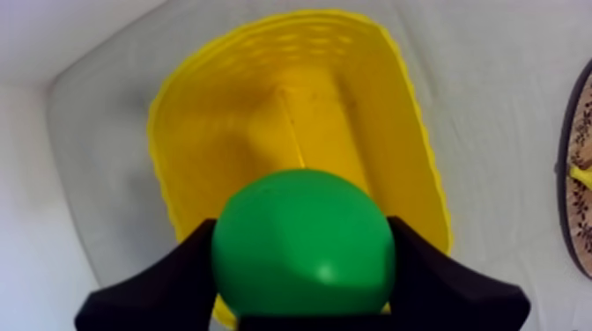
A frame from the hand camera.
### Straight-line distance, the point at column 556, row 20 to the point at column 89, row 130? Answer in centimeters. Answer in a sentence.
A string stretched from the point at column 556, row 20 to the point at column 89, row 130 would measure 57.0 cm.

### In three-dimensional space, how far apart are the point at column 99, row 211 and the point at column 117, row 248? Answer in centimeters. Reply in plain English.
Straight-line distance, the point at column 99, row 211 to the point at column 117, row 248: 5.2 cm.

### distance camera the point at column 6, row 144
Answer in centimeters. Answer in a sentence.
The depth at the point at column 6, row 144 is 33.6 cm.

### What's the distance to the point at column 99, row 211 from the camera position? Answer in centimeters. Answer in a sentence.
The camera is separated from the point at column 99, row 211 by 37.5 cm.

